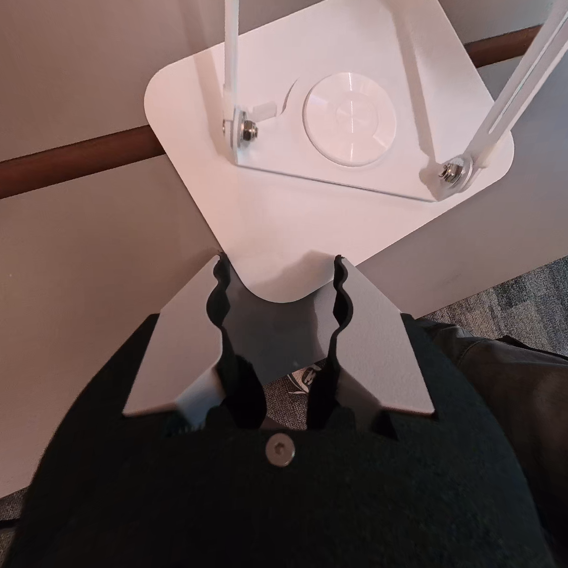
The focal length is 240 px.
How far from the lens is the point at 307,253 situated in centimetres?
15.6

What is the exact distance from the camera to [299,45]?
16.2 centimetres

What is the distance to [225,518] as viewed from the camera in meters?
0.04

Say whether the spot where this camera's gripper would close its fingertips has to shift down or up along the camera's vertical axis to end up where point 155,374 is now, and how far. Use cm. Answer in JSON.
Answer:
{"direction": "down", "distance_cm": 4.1}

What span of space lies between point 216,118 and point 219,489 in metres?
0.18

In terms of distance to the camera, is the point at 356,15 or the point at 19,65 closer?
the point at 19,65

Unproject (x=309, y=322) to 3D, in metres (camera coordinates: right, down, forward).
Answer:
(0.017, 0.025, 0.156)

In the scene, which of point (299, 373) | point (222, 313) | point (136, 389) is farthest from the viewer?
point (299, 373)

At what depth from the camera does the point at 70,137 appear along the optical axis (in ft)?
0.47

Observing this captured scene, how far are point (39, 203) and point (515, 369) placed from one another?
403 mm

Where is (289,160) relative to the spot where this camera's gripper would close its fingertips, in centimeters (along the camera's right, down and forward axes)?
(0.4, -6.7, 0.4)

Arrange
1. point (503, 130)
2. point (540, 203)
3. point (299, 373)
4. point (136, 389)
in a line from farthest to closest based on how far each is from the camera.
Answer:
point (299, 373)
point (540, 203)
point (503, 130)
point (136, 389)

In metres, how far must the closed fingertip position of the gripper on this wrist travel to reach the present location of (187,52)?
0.15

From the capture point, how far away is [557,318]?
112.0 cm

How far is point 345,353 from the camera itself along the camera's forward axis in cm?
7.6

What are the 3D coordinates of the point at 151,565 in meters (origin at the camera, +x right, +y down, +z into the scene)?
(-0.020, 0.043, 0.036)

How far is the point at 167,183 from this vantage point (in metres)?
0.15

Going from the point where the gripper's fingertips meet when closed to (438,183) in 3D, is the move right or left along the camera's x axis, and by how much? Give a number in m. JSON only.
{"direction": "right", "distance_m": 0.111}

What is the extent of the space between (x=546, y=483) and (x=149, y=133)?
39.7cm

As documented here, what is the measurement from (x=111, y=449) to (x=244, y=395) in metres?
0.10

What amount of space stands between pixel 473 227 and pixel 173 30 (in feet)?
0.80

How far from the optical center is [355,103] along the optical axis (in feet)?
0.53

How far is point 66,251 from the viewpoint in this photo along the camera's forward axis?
0.14 metres

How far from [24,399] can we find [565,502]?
37.7cm

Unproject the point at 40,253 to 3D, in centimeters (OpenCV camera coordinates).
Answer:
(-14.2, -1.7, 13.9)

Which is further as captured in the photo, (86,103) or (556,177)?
(556,177)

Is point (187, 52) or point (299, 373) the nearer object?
point (187, 52)
